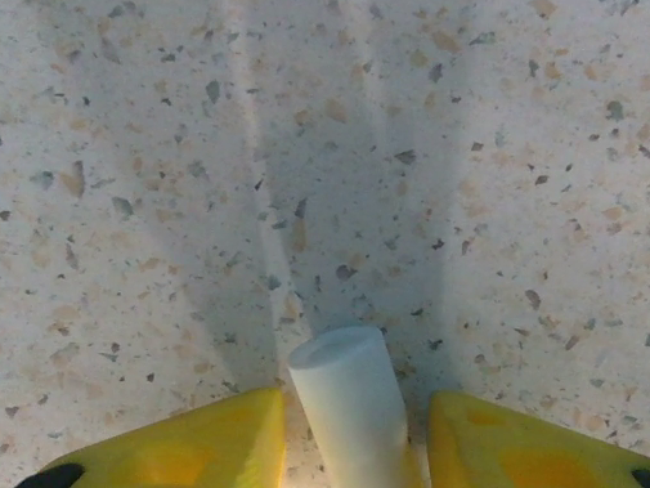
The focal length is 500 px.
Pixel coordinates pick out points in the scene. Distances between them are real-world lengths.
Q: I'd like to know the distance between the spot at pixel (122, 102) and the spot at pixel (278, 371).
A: 5.6 centimeters
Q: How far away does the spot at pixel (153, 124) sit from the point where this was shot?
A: 8.9 centimeters
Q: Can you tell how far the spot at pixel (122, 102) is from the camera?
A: 8.9 centimeters
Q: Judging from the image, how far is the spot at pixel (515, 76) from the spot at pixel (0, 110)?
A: 9.1 centimeters
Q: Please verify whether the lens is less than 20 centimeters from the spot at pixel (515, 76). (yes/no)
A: yes
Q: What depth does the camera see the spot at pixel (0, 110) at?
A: 8.9 centimeters
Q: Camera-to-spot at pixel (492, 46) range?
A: 8.7 centimeters
